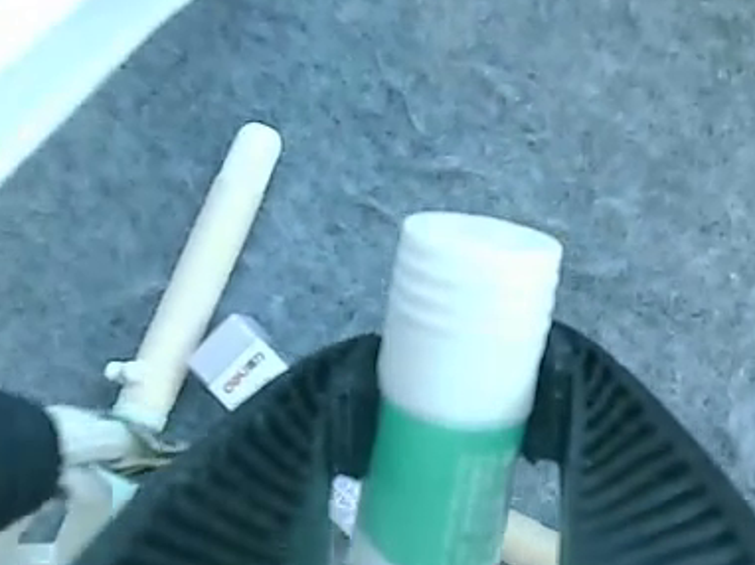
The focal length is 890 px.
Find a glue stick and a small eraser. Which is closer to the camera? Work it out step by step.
Glue stick: at (475, 277), depth ≈ 11.0 cm
Small eraser: at (234, 362), depth ≈ 20.1 cm
Depths: 11.0 < 20.1
Closer to the camera: glue stick
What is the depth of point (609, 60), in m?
0.23
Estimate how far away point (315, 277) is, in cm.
21.9
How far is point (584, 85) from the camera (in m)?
0.23
